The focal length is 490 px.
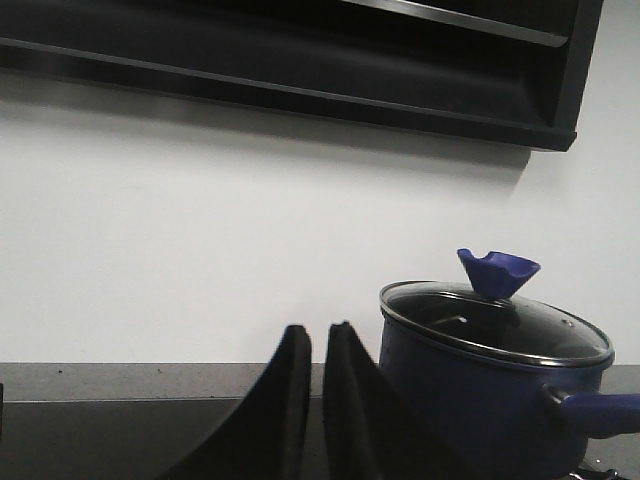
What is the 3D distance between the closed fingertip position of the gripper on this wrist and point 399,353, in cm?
25.6

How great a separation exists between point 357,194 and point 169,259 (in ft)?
0.777

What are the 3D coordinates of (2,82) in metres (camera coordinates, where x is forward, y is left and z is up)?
(0.493, 0.315, 0.136)

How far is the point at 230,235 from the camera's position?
57.9 cm

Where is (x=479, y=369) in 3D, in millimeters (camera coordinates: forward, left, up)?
(313, -100, -94)

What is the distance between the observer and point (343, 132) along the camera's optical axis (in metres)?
0.598

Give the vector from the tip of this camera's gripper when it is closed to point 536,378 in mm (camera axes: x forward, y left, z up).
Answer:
(192, -134, -65)

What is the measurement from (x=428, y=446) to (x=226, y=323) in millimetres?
551

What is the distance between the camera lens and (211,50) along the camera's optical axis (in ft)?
1.645

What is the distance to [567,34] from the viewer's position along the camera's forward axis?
1.914 feet

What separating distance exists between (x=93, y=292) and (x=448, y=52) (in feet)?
1.608

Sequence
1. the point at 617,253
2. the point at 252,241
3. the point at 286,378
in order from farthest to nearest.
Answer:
the point at 617,253 > the point at 252,241 > the point at 286,378

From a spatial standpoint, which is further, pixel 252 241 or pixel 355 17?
pixel 252 241

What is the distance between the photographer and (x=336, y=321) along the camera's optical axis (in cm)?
63.1

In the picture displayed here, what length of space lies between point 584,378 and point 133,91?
466mm

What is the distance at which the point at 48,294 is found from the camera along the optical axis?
1.761ft

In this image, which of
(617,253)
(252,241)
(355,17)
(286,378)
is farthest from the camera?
(617,253)

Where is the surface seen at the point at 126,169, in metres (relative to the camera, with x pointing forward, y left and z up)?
(0.536, 0.210, 0.055)

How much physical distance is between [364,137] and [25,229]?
0.388 metres

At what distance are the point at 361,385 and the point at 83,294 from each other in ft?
1.761

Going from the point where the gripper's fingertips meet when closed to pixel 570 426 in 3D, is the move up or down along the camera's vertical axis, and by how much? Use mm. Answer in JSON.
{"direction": "down", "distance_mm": 87}

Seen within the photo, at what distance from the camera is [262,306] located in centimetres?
60.4

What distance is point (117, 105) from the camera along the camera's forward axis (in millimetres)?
525

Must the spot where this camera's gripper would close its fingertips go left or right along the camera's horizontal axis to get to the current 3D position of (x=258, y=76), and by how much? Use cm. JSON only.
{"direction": "left", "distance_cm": 6.4}

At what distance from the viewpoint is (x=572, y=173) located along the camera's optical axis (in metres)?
0.687

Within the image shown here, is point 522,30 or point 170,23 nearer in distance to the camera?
point 170,23

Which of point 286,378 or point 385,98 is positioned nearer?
point 286,378
